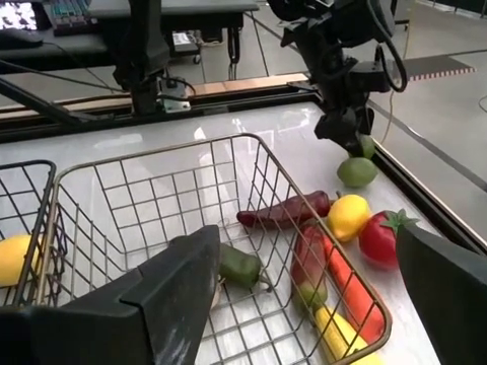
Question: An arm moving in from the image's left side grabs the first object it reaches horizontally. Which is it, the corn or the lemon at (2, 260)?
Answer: The lemon

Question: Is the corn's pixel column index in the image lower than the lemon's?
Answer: No

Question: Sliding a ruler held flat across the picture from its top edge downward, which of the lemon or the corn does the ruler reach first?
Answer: The lemon

